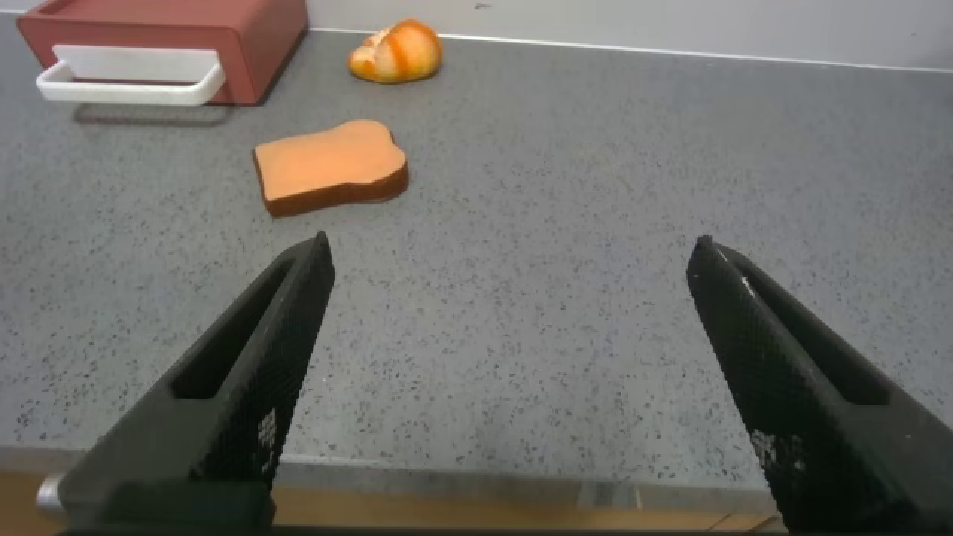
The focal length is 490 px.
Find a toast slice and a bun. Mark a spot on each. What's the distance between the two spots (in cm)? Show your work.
Toast slice: pixel (329, 166), depth: about 39.3 cm
Bun: pixel (396, 54), depth: about 52.0 cm
Gap in the image plane: about 15.3 cm
Depth gap = 52.0 - 39.3 = 12.7 cm
Distance = sqrt(gap in the image plane^2 + depth gap^2) = sqrt(15.3^2 + 12.7^2) = 19.9 cm
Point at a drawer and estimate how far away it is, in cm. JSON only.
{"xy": [164, 30], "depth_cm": 43.5}
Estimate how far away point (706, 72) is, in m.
0.600
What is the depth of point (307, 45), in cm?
59.9
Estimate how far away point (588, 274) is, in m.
0.354
